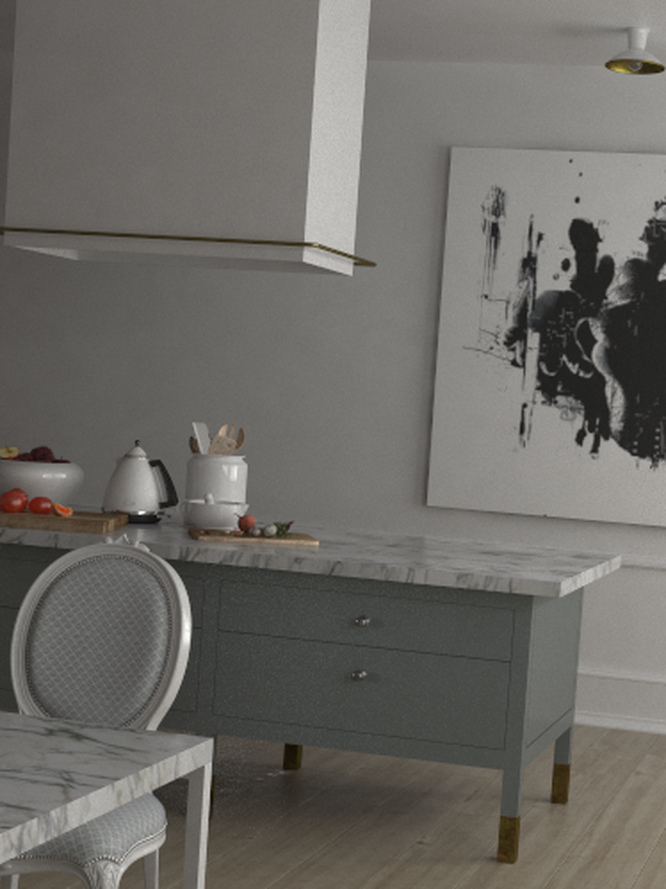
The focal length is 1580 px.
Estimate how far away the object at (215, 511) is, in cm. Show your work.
Endpoints: (182, 509), (246, 512)
True span ≈ 18.4 cm
Apparent span = √((246 − 182)² + (512 − 509)²) = 64 px
Distance = focal length × true span ÷ apparent span = 1580 × 18.4 ÷ 64 = 454.2 cm
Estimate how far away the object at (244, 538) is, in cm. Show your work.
Endpoints: (188, 532), (318, 540)
True span ≈ 35.5 cm
Apparent span = √((318 − 188)² + (540 − 532)²) = 130 px
Distance = focal length × true span ÷ apparent span = 1580 × 35.5 ÷ 130 = 431.5 cm
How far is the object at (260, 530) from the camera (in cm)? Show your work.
Endpoints: (232, 530), (287, 535)
True span ≈ 14.8 cm
Apparent span = √((287 − 232)² + (535 − 530)²) = 55 px
Distance = focal length × true span ÷ apparent span = 1580 × 14.8 ÷ 55 = 425.2 cm
